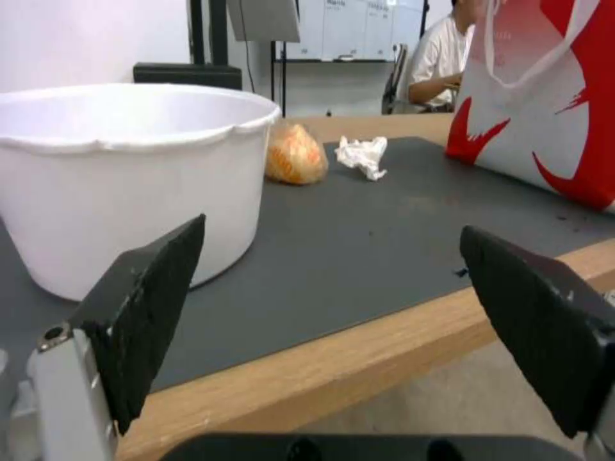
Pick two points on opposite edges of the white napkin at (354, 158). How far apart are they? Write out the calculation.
True size ≈ 6.6 cm
Endpoints: (337, 158), (380, 159)
Apparent size = √((380 - 337)² + (159 - 158)²) = 43 px
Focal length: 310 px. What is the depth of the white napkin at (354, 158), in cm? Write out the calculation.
Distance from the camera = focal length × true size / apparent size = 310 × 6.6 / 43 = 47.6 cm
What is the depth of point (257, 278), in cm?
24.8
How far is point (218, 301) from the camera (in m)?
0.225
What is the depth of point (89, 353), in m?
0.068
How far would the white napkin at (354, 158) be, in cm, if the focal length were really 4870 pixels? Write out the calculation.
Distance from the camera = focal length × true size / apparent size = 4870 × 6.6 / 43 = 747.5 cm
